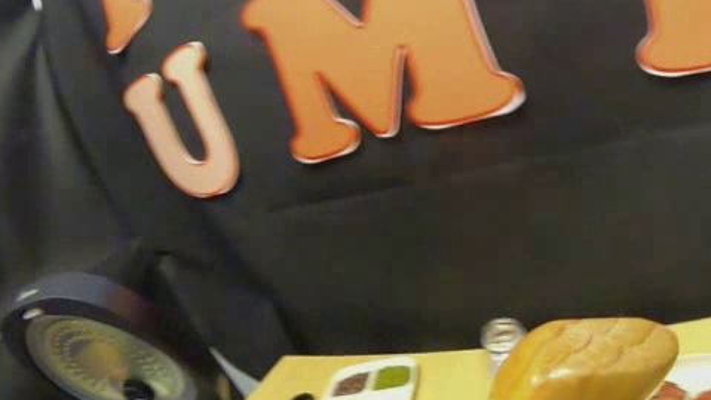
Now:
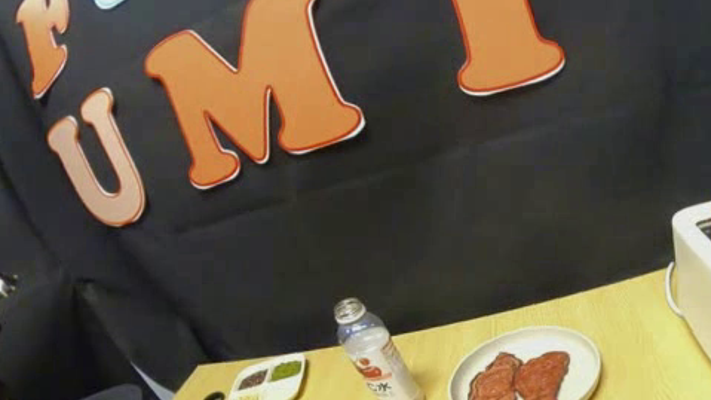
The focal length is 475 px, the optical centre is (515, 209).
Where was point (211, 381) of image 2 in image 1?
[300, 378]
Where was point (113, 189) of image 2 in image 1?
[199, 157]
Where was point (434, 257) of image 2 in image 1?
[586, 261]
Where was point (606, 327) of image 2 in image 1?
out of view
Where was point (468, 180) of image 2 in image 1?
[641, 175]
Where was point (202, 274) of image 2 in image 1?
[299, 259]
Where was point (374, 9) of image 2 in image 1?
out of view
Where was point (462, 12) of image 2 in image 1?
out of view
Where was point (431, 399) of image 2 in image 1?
out of view
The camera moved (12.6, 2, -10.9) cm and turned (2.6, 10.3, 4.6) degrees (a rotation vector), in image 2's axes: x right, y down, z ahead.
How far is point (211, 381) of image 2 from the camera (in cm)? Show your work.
In image 1: (300, 378)
Lens distortion: too large to triangulate
Estimated depth ≈ 78.7 cm
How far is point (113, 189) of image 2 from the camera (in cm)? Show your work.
In image 1: (199, 157)
Lens distortion: too large to triangulate
Estimated depth ≈ 71.7 cm
